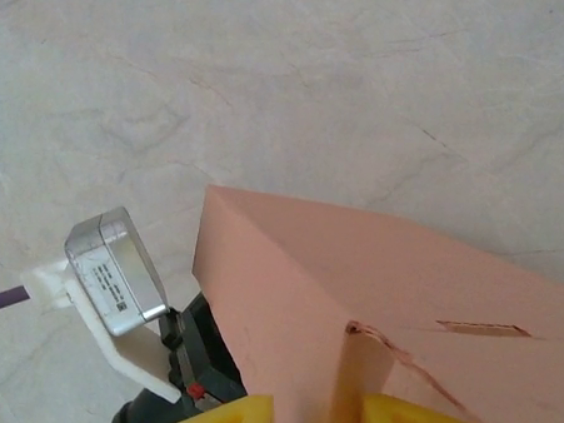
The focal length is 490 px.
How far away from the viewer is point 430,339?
0.089 meters

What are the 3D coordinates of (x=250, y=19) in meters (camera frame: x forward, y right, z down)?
(0.359, -0.022, -0.137)

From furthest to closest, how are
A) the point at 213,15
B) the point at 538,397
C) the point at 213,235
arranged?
the point at 213,15, the point at 213,235, the point at 538,397

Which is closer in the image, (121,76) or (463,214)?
(463,214)

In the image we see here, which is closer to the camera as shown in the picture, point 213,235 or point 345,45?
point 213,235

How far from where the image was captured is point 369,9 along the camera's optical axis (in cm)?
31.0

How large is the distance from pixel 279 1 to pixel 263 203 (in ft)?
0.692

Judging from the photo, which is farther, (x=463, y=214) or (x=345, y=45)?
(x=345, y=45)

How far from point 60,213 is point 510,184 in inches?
15.19

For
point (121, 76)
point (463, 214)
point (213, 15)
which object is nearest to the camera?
point (463, 214)

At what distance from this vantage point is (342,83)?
0.317m

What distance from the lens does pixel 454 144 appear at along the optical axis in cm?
27.7

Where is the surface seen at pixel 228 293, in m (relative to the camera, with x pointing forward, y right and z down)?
(0.163, -0.018, 0.027)

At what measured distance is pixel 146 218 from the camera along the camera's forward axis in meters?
0.403

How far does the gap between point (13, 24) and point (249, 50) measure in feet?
1.002

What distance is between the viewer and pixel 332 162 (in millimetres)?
318

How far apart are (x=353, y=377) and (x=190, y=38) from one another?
352 mm

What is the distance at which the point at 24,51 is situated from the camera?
19.90 inches

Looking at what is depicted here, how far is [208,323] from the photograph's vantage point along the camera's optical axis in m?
0.219

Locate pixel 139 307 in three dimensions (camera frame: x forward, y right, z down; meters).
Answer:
(0.188, -0.054, 0.037)

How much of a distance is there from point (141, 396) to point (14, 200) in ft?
1.179

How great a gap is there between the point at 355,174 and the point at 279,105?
76mm

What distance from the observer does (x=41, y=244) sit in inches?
18.73
